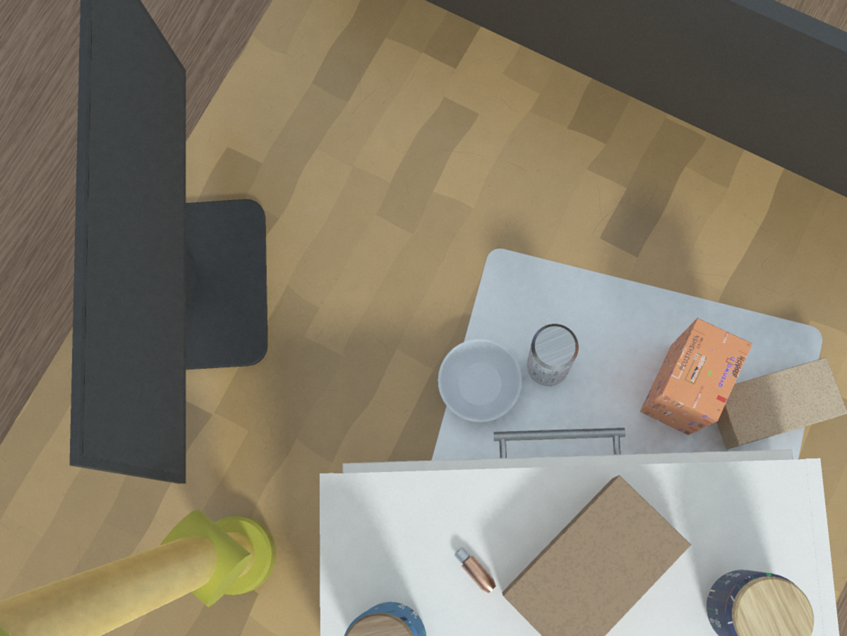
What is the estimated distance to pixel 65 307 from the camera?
2290mm

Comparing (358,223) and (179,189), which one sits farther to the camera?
(358,223)

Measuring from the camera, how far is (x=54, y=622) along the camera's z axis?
28.98 inches

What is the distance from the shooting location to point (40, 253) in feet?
7.61

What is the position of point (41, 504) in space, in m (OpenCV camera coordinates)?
(-0.476, 0.233, 1.271)

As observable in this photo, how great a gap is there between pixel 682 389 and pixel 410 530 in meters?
0.33

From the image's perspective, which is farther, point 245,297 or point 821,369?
point 245,297

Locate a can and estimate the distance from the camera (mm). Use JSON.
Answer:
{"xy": [552, 354], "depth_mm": 1136}

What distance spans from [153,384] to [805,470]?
2.259 feet

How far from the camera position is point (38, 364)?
89.22 inches

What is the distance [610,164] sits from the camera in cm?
131.8

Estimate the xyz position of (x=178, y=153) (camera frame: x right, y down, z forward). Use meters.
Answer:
(-0.295, -0.198, 1.231)

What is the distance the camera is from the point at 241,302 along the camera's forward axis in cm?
129.9

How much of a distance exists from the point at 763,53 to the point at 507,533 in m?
0.58

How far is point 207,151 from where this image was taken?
135.6cm

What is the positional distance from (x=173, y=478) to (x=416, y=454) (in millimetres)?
295

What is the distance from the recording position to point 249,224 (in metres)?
1.32

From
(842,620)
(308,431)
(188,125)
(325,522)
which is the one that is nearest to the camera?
(325,522)

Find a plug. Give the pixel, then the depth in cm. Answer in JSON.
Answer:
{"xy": [475, 570], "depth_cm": 104.3}
